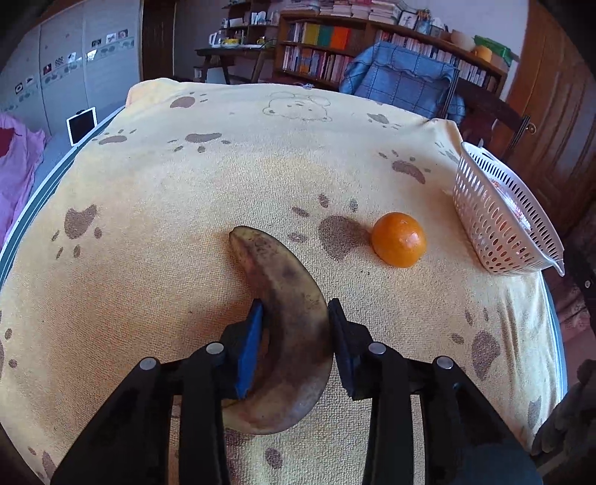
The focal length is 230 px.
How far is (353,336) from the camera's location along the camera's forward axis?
0.281 feet

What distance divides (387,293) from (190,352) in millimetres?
130

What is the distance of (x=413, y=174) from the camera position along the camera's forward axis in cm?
23.8

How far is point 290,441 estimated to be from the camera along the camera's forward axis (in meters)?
0.09

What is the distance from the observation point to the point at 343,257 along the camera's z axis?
0.524 feet

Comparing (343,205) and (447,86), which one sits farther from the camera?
(447,86)

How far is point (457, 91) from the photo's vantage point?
2.132 ft

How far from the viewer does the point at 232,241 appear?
134mm

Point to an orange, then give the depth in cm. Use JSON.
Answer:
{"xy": [399, 240], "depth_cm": 14.0}

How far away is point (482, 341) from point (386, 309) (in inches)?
3.97

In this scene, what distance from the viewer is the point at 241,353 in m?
0.07

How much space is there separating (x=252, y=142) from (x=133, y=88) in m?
0.32

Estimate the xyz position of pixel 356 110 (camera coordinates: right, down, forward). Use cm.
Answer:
(10.3, -23.0, 33.4)

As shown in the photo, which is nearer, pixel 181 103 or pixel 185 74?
pixel 181 103

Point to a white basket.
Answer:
(499, 220)

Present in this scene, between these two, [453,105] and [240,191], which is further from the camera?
[453,105]

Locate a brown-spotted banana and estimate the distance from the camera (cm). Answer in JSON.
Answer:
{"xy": [287, 310], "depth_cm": 10.4}

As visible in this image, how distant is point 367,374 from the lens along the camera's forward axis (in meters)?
0.07

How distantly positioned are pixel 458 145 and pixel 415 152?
181 millimetres

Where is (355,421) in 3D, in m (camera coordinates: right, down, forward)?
(0.033, 0.095, 0.095)

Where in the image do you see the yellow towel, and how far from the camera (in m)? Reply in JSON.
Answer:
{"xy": [186, 209], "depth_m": 0.161}
